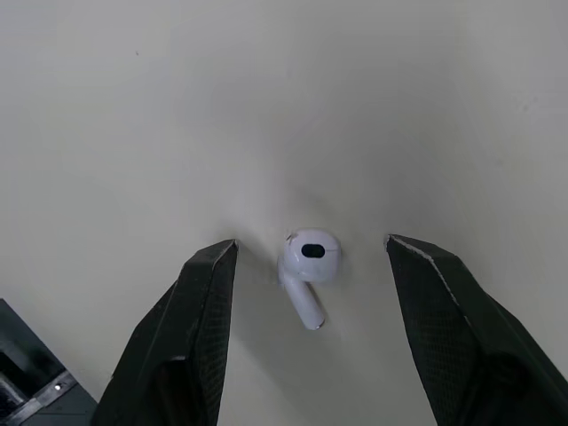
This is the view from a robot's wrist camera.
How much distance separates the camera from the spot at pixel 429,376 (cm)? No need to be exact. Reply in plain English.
The estimated depth of the spot at pixel 429,376 from the camera is 8 cm.
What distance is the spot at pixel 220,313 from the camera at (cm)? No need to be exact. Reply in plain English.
The camera is separated from the spot at pixel 220,313 by 8 cm.
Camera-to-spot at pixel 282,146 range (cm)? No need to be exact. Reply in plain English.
Along the camera's viewing axis, the spot at pixel 282,146 is 10 cm out.
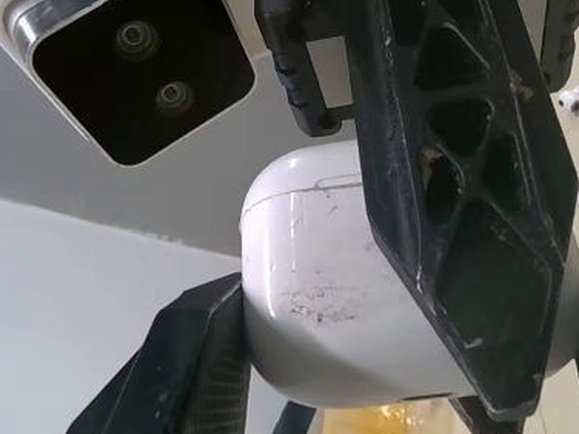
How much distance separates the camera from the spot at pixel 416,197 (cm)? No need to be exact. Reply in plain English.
The estimated depth of the spot at pixel 416,197 from the camera is 7 cm.
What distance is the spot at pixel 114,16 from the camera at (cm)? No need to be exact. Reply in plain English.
The camera is separated from the spot at pixel 114,16 by 13 cm.
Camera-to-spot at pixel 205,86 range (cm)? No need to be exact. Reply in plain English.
Along the camera's viewing axis, the spot at pixel 205,86 is 15 cm out.
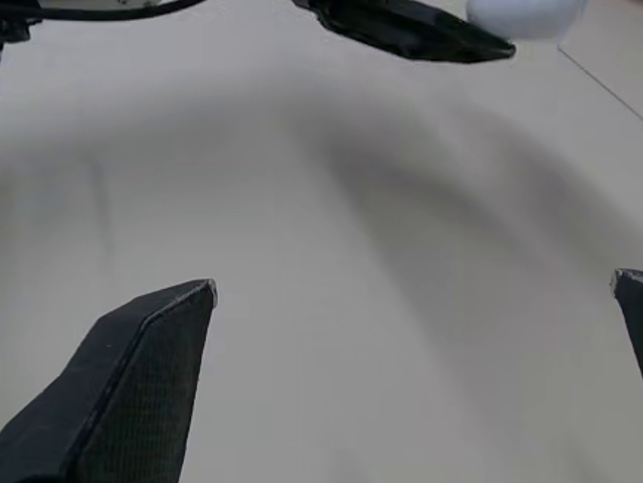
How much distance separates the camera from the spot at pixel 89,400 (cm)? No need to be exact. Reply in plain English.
The estimated depth of the spot at pixel 89,400 from the camera is 7 cm.
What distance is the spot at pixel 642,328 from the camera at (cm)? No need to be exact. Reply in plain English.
The camera is separated from the spot at pixel 642,328 by 9 cm.
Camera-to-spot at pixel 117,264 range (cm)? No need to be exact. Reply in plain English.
Along the camera's viewing axis, the spot at pixel 117,264 is 29 cm out.
